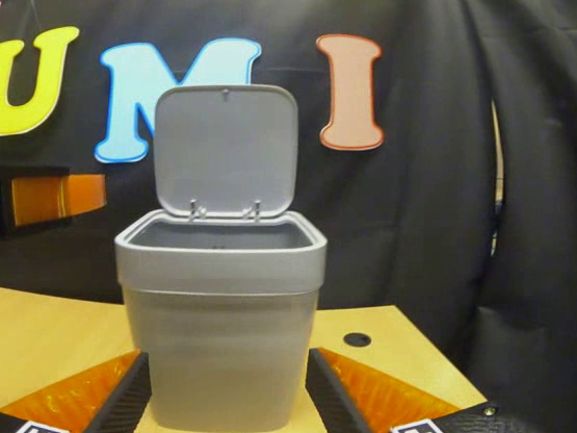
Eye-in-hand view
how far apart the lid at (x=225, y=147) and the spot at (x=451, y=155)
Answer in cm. approximately 54.5 centimetres
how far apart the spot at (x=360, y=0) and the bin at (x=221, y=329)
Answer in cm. approximately 84.7 centimetres
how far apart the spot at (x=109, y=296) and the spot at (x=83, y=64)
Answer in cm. approximately 61.9 centimetres
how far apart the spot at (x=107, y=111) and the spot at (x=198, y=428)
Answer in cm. approximately 67.8 centimetres
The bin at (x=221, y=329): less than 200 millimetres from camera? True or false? false
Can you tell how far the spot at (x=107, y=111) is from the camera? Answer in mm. approximately 601 millimetres
